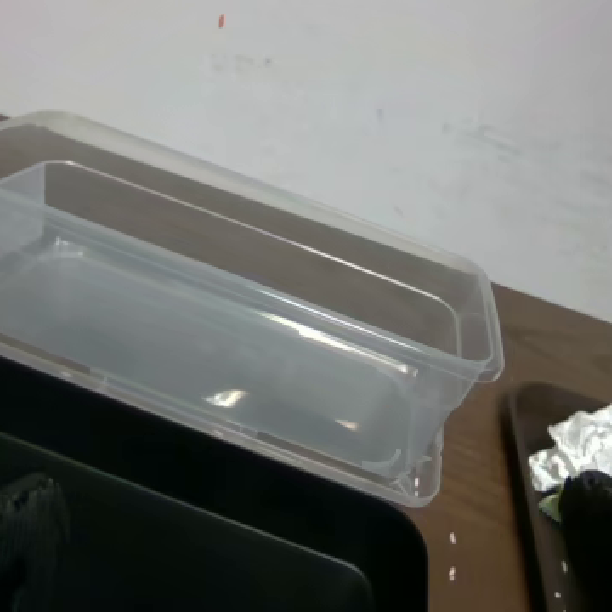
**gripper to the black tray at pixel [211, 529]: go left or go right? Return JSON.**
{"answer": "left"}

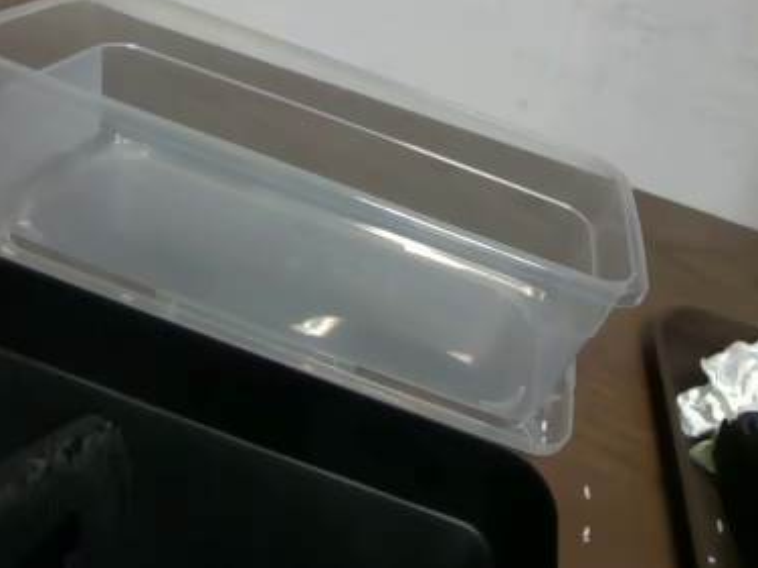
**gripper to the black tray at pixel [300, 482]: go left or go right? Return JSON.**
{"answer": "left"}

